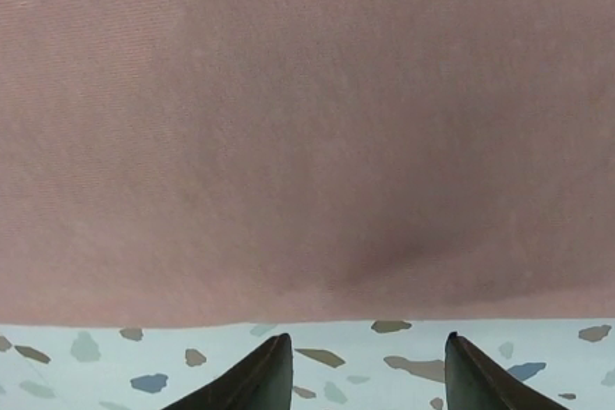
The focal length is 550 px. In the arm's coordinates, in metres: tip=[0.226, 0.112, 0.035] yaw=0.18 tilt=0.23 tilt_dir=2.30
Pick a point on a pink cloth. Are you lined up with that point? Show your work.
Pink cloth: at (183, 133)
Spot straight below the gripper: (379, 279)
Offset right in the picture ≈ -0.052 m
Offset up in the picture ≈ 0.047 m
Picture right, in the arm's axes = (cos(yaw), sin(yaw)) = (cos(0.18), sin(0.18)) = (0.984, 0.179)
Picture up, in the arm's axes = (-sin(yaw), cos(yaw)) = (-0.179, 0.984)
Move = offset right × picture right + offset up × picture up = -0.052 × (0.984, 0.179) + 0.047 × (-0.179, 0.984) = (-0.060, 0.037) m
Target = tip + move = (0.226, 0.112) + (-0.060, 0.037) = (0.166, 0.149) m
Length of the move = √((-0.060)² + 0.037²) = 0.070 m
Lined up (within 0.02 m)? 0.070 ≥ 0.02, so no
